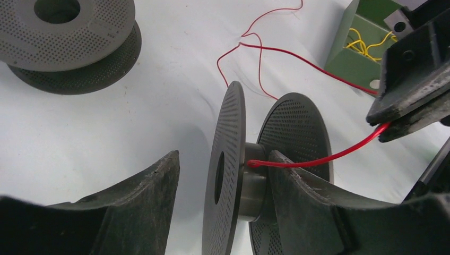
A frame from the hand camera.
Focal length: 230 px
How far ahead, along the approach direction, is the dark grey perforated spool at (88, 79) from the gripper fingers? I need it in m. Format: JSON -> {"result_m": 0.194}
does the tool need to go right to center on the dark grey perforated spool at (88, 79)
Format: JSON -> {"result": false}
